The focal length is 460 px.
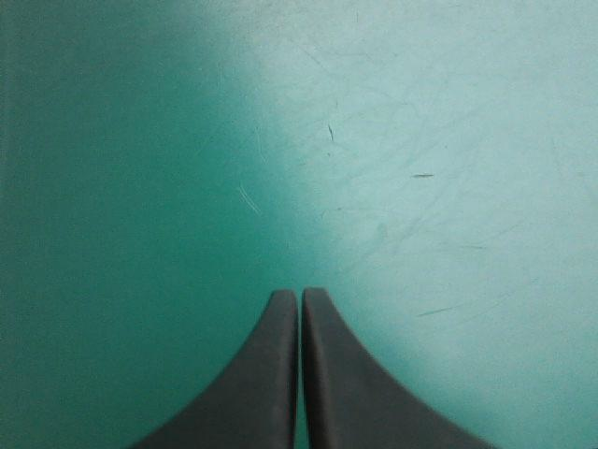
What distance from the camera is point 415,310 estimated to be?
0.20m

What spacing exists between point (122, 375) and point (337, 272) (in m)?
0.11

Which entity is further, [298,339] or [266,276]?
[266,276]

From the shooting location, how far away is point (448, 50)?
236mm

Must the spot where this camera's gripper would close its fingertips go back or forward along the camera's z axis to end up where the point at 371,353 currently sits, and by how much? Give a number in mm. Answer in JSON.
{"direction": "forward", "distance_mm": 79}

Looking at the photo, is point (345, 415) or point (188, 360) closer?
point (345, 415)

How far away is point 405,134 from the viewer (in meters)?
0.23

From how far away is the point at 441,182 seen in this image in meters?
0.22

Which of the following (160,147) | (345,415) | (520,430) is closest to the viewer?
(345,415)

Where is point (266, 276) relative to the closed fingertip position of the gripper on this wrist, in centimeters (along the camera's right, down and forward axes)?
(-1.5, 0.3, 9.5)

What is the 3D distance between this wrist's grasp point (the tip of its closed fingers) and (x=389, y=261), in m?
0.10

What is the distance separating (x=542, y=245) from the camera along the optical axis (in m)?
0.20

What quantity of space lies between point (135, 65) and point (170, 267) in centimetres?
12.0

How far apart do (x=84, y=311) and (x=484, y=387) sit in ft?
0.60

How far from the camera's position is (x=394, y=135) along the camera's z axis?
226mm

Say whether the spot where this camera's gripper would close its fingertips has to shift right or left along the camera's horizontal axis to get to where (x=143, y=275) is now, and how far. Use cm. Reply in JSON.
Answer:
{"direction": "left", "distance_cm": 7.5}

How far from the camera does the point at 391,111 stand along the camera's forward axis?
230 millimetres

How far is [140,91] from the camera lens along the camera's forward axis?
25.6 cm

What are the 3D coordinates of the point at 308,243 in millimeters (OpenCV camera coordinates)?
(6, 20, 217)

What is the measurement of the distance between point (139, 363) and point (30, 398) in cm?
5.4

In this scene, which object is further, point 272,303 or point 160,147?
point 160,147

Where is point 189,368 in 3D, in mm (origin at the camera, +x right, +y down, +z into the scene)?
(-47, 75, 208)

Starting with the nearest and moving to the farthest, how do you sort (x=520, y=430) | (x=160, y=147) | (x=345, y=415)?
(x=345, y=415), (x=520, y=430), (x=160, y=147)

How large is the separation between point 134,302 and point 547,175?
20.0cm

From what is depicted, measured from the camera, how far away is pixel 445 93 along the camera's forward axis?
9.01 inches

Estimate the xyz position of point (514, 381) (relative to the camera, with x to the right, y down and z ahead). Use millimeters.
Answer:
(88, 72, 188)

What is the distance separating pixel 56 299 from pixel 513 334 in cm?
21.0
